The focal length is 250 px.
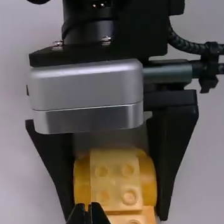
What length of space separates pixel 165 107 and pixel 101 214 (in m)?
0.085

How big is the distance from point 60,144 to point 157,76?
0.227 ft

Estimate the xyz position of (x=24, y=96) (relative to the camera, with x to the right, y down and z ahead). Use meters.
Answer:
(-0.085, -0.015, 0.235)

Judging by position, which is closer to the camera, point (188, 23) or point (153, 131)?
point (153, 131)

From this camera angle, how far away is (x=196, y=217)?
0.182 m

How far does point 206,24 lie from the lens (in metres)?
0.293

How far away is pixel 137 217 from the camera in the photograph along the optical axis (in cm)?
14.8

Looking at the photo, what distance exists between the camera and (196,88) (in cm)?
24.4

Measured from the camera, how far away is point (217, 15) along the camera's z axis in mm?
302

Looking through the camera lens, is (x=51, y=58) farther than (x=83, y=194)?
No

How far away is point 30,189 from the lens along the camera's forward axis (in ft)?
0.617

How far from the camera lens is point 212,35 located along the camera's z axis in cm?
28.4

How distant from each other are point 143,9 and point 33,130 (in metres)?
0.089

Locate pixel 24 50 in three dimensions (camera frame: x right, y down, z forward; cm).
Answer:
(-9.6, -6.8, 26.8)

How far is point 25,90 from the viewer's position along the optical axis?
240 mm

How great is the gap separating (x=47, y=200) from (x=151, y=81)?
0.119 metres

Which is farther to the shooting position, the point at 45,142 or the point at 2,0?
the point at 2,0

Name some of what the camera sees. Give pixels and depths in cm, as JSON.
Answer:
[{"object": "taxi", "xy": [121, 179], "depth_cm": 15.6}]
